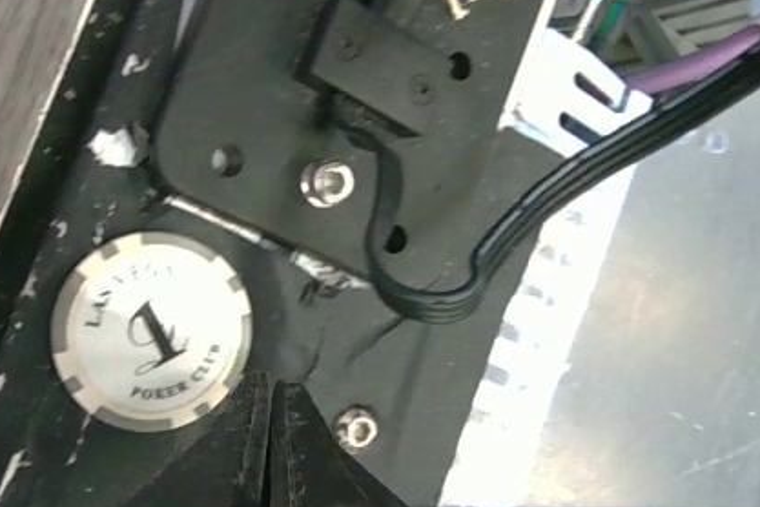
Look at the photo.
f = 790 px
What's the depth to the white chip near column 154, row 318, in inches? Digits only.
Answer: 6.2
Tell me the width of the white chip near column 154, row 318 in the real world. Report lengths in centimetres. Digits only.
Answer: 4.0
